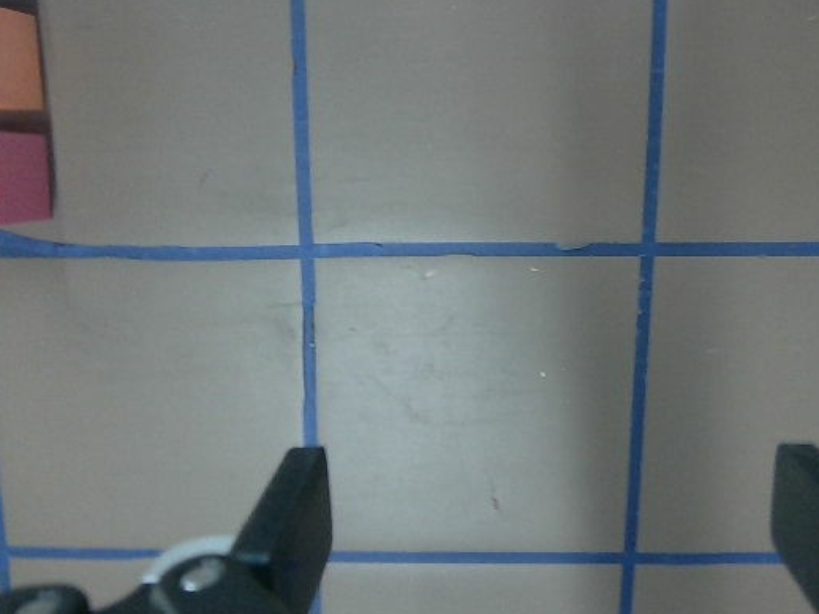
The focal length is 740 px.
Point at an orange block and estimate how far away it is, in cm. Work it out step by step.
Location: (7, 32)
Edges: (11, 11), (11, 109)
Size in pixels = 109 - 11 = 98 px
Physical size ~ 6.2 cm
Distance from the camera = focal length * physical size / size in pixels = 740 * 6.2 / 98 = 46.8 cm
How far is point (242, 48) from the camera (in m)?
0.493
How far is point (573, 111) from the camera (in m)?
0.500
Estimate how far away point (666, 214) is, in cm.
51.3
